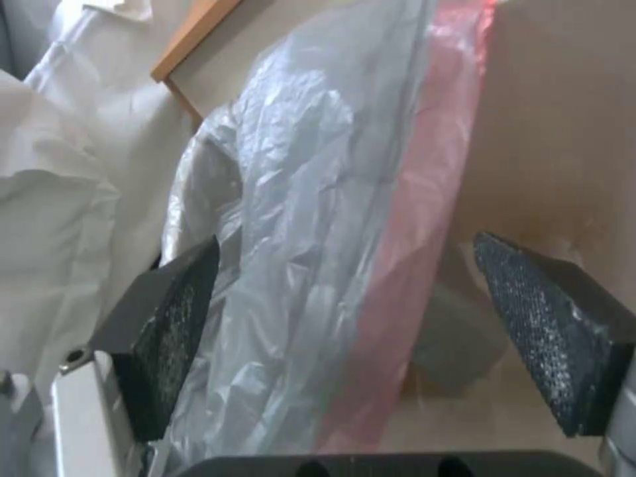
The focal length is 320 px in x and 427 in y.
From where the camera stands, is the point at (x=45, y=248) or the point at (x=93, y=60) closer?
the point at (x=45, y=248)
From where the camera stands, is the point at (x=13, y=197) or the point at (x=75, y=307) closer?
the point at (x=13, y=197)
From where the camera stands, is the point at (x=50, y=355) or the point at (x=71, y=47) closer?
the point at (x=50, y=355)
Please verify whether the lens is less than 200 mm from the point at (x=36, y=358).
no
